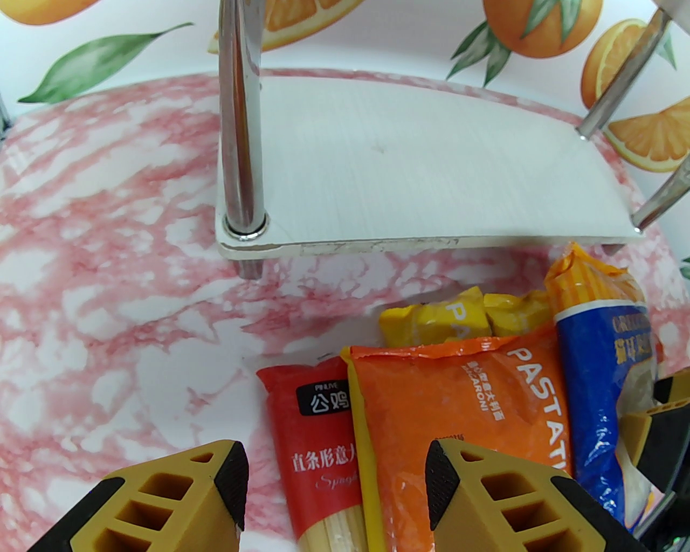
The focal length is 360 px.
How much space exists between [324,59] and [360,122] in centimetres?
23.7

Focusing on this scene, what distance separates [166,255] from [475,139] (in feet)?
1.006

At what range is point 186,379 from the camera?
0.239m

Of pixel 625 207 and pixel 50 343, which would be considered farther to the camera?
pixel 625 207

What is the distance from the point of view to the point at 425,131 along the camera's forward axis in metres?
0.310

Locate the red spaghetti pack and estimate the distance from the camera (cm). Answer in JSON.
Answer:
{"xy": [319, 432], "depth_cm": 21.0}

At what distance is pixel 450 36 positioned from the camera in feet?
1.440

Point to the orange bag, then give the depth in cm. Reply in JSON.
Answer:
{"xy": [447, 394], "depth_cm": 18.4}

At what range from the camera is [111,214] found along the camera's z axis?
0.287 meters

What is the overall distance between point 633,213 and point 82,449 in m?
0.627

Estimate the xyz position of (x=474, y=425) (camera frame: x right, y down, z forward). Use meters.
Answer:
(0.074, 0.078, 0.172)

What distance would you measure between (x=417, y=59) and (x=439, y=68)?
44 mm

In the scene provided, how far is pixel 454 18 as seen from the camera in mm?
408

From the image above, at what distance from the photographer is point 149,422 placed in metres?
0.219

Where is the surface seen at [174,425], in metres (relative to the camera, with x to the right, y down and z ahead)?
(-0.113, 0.103, 0.222)

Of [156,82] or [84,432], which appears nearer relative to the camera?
[84,432]

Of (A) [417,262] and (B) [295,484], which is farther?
(A) [417,262]

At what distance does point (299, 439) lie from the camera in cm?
20.8

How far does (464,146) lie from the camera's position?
0.311 meters
